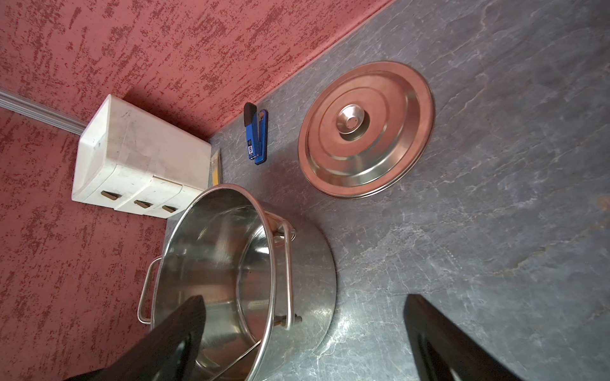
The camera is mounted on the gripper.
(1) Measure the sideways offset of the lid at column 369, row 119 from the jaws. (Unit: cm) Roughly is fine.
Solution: About 12 cm to the right.
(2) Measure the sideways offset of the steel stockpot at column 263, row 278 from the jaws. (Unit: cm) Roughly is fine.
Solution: About 8 cm to the left.
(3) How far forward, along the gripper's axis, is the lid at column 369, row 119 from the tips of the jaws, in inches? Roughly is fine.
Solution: 13 in or so.
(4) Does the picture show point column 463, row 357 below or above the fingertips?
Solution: Point column 463, row 357 appears below the fingertips in the picture.
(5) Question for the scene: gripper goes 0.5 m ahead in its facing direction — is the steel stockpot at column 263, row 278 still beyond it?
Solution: nope
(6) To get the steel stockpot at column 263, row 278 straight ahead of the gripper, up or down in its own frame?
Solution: It's down.
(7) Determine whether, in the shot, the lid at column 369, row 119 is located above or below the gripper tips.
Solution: The lid at column 369, row 119 appears above the gripper tips in the shot.
